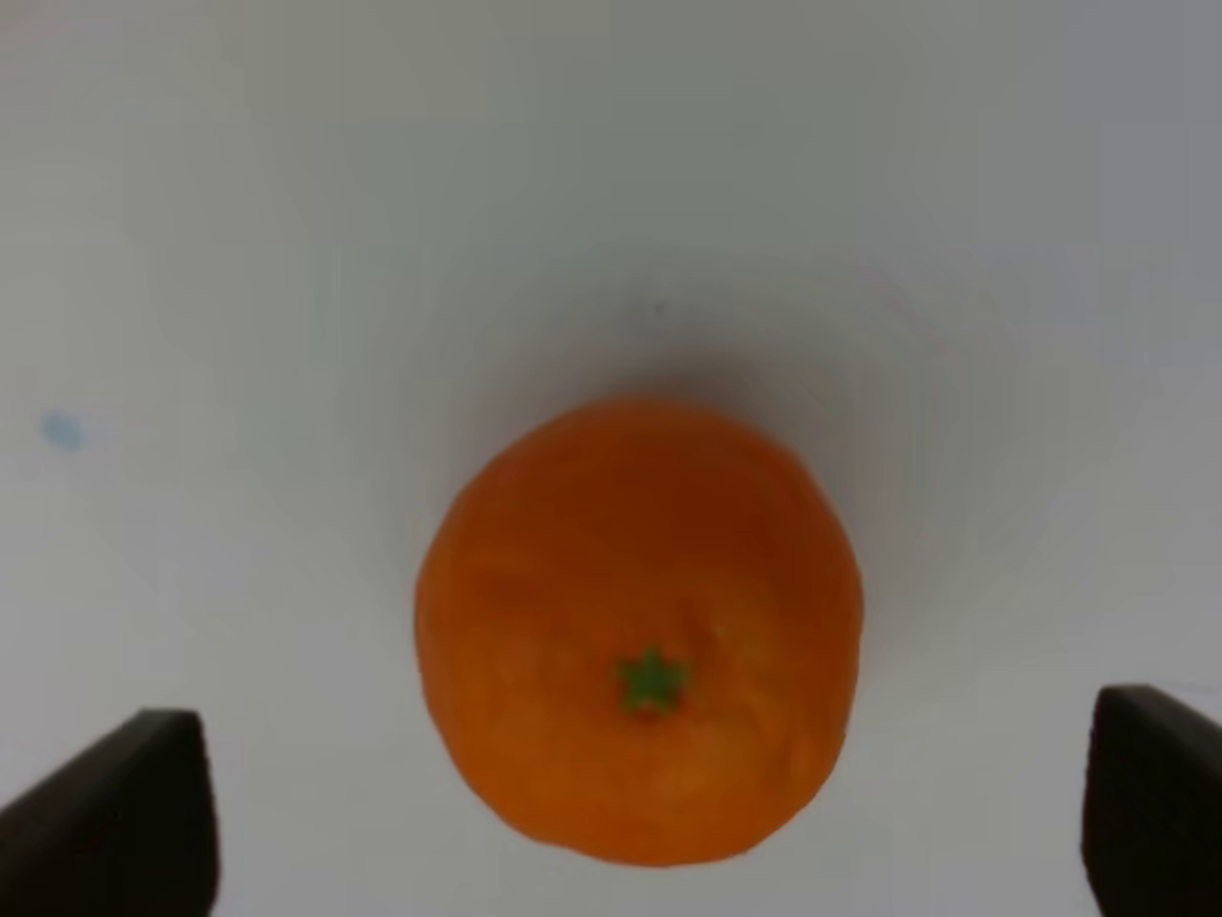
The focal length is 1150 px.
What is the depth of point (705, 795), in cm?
16.7
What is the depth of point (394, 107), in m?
0.204
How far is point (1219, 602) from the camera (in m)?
0.228
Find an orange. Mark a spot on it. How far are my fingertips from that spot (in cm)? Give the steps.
Where the fingertips would meet: pixel (651, 762), depth ≈ 12.0 cm
Orange: pixel (638, 591), depth ≈ 16.5 cm
Forward = object depth - fingertip depth = 16.5 - 12.0 = 4.5 cm
Right of the fingertips ≈ 0.0 cm
Down from the fingertips ≈ -1.3 cm
Total distance = √(forward² + right² + down²) = √(4.5² + 0.0² + (-1.3)²) = 4.7 cm
